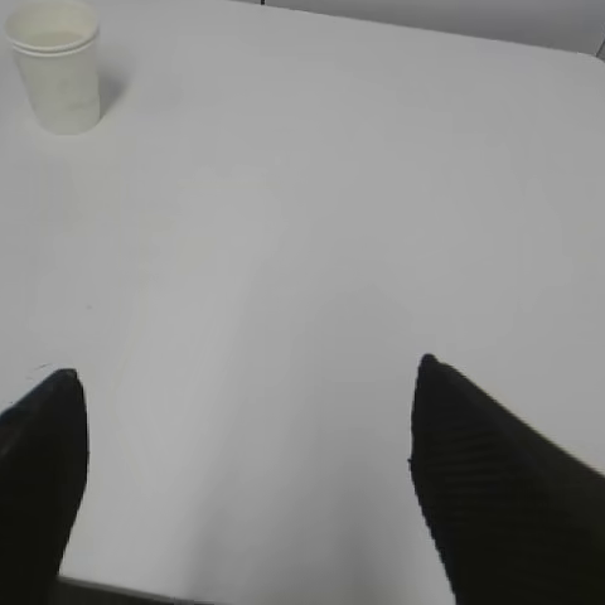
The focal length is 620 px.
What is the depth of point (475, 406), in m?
0.10
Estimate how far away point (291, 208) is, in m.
0.49
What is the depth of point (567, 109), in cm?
59.4
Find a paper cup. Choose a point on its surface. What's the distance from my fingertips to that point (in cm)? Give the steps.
Where the fingertips would meet: pixel (251, 409), depth ≈ 12.1 cm
Paper cup: pixel (51, 34), depth ≈ 49.9 cm
Ahead = object depth − fingertip depth = 49.9 − 12.1 = 37.8 cm
Right of the fingertips ≈ -16.4 cm
Down from the fingertips ≈ -22.2 cm
Total distance = √(ahead² + right² + down²) = √(37.8² + (-16.4)² + (-22.2)²) = 46.8 cm
